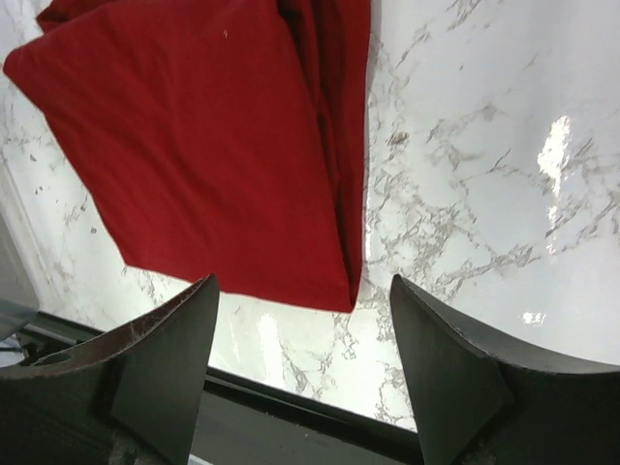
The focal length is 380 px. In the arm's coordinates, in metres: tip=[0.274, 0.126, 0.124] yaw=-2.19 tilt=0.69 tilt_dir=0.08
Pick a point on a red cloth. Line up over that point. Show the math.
Red cloth: at (205, 118)
Going straight down, the gripper lands at: (387, 209)
Error right in the picture ≈ -0.119 m
Error up in the picture ≈ 0.055 m
Picture right, in the arm's axes = (cos(yaw), sin(yaw)) = (cos(-2.19), sin(-2.19)) = (-0.580, -0.814)
Picture up, in the arm's axes = (-sin(yaw), cos(yaw)) = (0.814, -0.580)
Move = error right × picture right + error up × picture up = -0.119 × (-0.580, -0.814) + 0.055 × (0.814, -0.580) = (0.114, 0.065) m
New position = tip + move = (0.274, 0.126) + (0.114, 0.065) = (0.388, 0.191) m
Length of the move = √(0.114² + 0.065²) = 0.131 m
Lined up already (within 0.02 m)? 0.131 ≥ 0.02, so no
